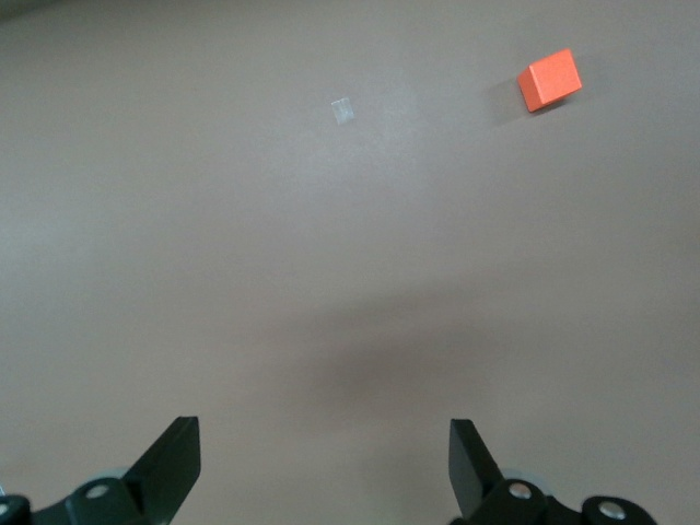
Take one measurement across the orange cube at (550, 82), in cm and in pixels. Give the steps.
Actual size ≈ 5.3 cm
Edges: (540, 59), (558, 100)
Size in pixels = √((558 - 540)² + (100 - 59)²) = 45 px
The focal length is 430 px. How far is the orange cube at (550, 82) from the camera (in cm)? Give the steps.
Distance = focal length · actual size / size in pixels = 430 · 5.3 / 45 = 50.6 cm
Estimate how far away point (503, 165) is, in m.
0.559
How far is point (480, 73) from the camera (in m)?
0.544
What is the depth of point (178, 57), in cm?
56.7
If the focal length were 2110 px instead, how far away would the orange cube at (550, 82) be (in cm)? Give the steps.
Distance = focal length · actual size / size in pixels = 2110 · 5.3 / 45 = 248.5 cm
